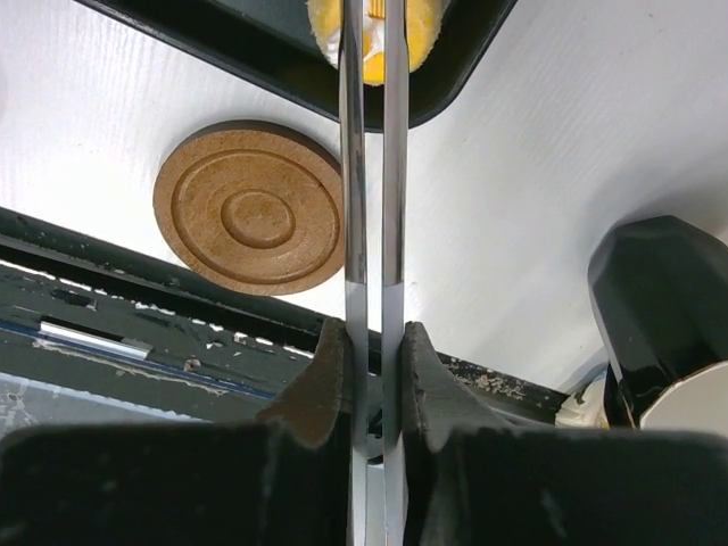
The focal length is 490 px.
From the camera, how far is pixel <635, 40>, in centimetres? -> about 21.5 centimetres
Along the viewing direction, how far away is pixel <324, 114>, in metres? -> about 0.215 metres
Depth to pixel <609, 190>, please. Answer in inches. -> about 10.5 inches
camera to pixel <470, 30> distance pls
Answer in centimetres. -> about 19.8 centimetres
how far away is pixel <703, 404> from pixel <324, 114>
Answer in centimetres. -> about 21.1 centimetres
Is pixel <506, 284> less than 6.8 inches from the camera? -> no
